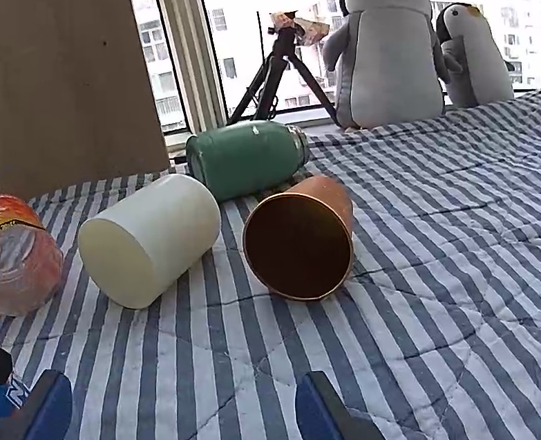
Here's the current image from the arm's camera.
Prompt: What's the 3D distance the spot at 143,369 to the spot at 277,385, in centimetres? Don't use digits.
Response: Eight centimetres.

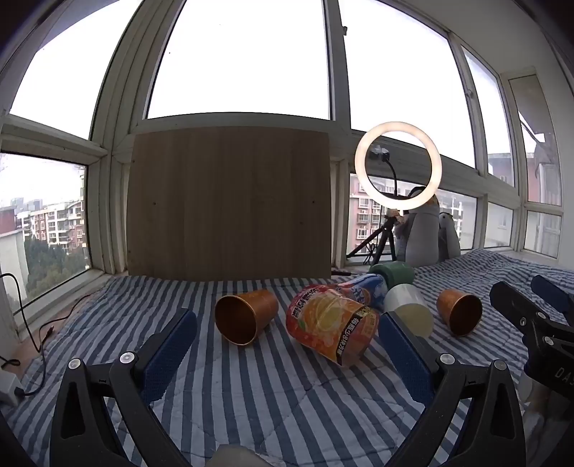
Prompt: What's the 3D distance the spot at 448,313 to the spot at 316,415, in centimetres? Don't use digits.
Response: Twenty-six centimetres.

